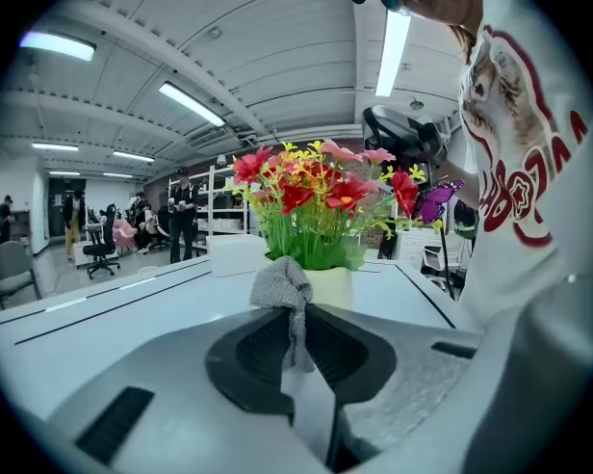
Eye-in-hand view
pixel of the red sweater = no red sweater visible
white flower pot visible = yes
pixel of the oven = oven not found
